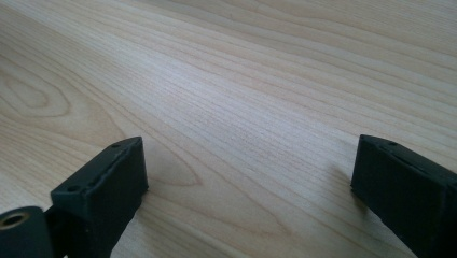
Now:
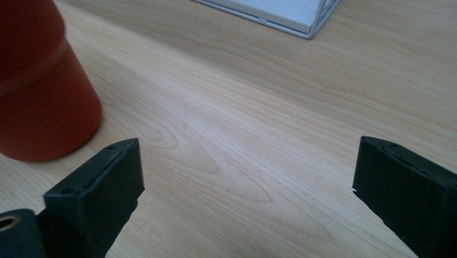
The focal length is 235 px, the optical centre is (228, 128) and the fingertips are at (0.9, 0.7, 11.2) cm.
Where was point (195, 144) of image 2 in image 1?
[95, 107]
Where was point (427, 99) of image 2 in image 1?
[435, 21]
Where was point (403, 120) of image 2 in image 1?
[401, 53]
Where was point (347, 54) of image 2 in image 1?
out of view
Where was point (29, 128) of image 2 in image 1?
out of view
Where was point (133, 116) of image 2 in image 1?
[9, 74]
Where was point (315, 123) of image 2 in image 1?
[274, 64]
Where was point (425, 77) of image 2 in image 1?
out of view
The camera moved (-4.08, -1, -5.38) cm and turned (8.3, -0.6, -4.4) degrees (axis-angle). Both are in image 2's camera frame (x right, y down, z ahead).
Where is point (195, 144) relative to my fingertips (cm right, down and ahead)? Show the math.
Same point in image 1: (95, 107)
Lens distortion: small
Without the rotation = (95, 107) rotated by (-8.3, 0.6, 4.4) degrees = (100, 131)
Parallax in x = 100 - 195 = -95 px
Pixels from centre = 100 - 228 = -128 px
Depth = (focal length * move right - pixels from centre * move ahead) / parallax = (235 * (-4.08) - (-128) * (-5.38)) / (-95) = (-958.8 - 688.64) / (-95) = -1647.44 / (-95) = 17.3 cm
Right of the camera = (x - centre x) * depth / focal length = (195 - 228) * 17.3 / 235 = -2.4 cm
Down from the camera = (y - centre y) * depth / focal length = (144 - 128) * 17.3 / 235 = 1.2 cm
Offset = (right, down, depth) - fingertips = (-2.4, 1.2, 17.3) - (0.9, 0.7, 11.2) = (-3.3, 0.5, 6.1) cm
If I closed now, would that point be between the fingertips? no
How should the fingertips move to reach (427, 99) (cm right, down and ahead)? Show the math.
Same point in image 1: (435, 21)
Lens distortion: small
Without the rotation = (435, 21) rotated by (-8.3, 0.6, 4.4) degrees = (435, 74)
Parallax in y = 74 - 99 = -25 px
Pixels from centre = 74 - 128 = -54 px
Depth = (focal length * move down - pixels from centre * move ahead) / parallax = (235 * (-1) - (-54) * (-5.38)) / (-25) = (-235 - 290.52) / (-25) = -525.52 / (-25) = 21.0 cm
Right of the camera: about 18.0 cm
Down from the camera: about -2.7 cm
Offset = (right, down, depth) - fingertips = (18.0, -2.7, 21.0) - (0.9, 0.7, 11.2) = (17.1, -3.4, 9.8) cm
If I closed now, would that point be between the fingertips? no
